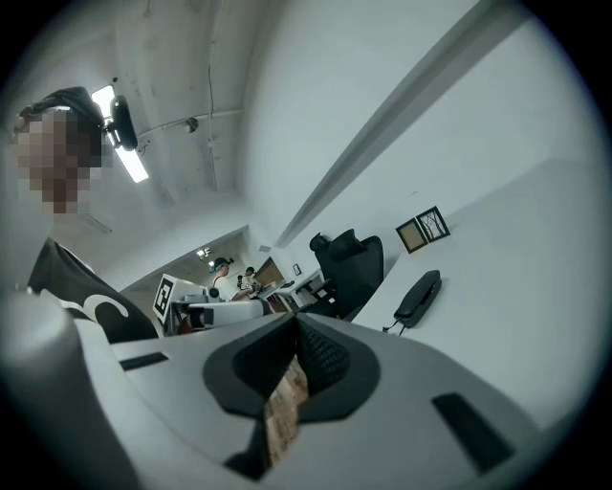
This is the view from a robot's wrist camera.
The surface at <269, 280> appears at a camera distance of 3.96 m.
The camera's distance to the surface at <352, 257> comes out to 0.97 m.
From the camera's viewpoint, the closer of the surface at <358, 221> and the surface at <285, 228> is the surface at <358, 221>.
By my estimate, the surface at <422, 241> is 0.60 m from the camera.
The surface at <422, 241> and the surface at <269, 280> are 3.86 m apart.
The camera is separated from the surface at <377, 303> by 0.47 m.
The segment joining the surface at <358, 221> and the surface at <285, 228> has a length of 1.05 m.
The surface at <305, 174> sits 1.22 m from the camera.
